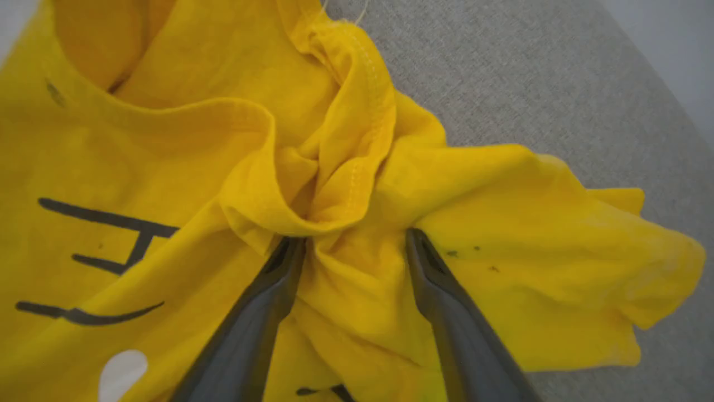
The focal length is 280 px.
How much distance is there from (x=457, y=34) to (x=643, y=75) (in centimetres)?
15.0

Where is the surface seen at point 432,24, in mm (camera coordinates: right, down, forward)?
(41, -91, 142)

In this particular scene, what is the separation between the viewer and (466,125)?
0.135 metres

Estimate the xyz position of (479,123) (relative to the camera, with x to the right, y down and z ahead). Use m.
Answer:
(0.063, -0.038, 0.137)

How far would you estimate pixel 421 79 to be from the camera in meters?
0.134

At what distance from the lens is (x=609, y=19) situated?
0.603 feet

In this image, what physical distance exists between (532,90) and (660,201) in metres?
0.108

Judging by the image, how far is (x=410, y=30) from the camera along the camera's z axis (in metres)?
0.138

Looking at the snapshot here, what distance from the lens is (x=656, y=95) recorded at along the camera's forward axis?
0.178m

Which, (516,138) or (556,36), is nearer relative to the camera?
(516,138)

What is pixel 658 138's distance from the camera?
17.0 centimetres

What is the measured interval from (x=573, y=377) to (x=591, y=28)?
8.42 inches

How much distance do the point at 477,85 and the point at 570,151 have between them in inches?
2.53

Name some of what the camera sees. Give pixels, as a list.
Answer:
- garment [139,144]

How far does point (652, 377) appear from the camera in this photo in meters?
0.139

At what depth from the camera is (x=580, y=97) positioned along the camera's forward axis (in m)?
0.159

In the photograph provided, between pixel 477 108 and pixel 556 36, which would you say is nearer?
pixel 477 108
